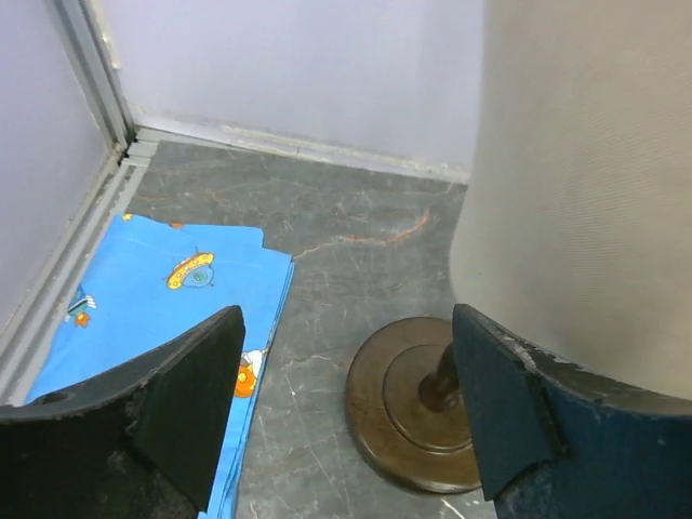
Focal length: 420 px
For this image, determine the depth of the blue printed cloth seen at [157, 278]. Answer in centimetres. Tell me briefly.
The camera is separated from the blue printed cloth seen at [157, 278] by 40.3 centimetres.

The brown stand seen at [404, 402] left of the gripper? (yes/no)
No

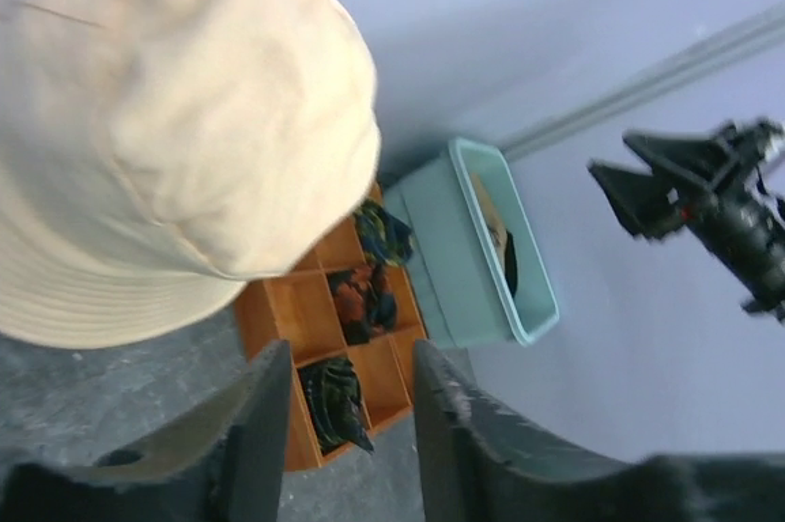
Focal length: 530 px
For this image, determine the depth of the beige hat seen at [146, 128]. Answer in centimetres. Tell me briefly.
The camera is separated from the beige hat seen at [146, 128] by 18.6 centimetres.

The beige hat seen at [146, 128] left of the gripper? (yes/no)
Yes

